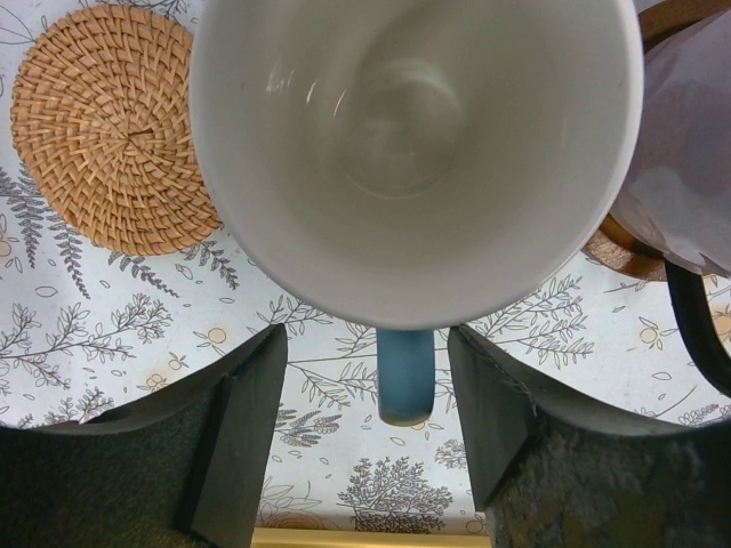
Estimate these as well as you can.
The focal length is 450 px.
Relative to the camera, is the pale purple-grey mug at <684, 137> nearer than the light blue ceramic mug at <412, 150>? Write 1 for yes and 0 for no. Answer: 1
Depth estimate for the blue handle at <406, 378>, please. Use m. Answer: 0.101 m.
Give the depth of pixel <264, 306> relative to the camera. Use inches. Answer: 8.2 in.
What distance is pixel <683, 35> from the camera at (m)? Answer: 0.142 m.
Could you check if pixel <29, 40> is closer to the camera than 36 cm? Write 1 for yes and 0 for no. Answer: 1
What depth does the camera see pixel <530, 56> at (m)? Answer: 0.099 m.
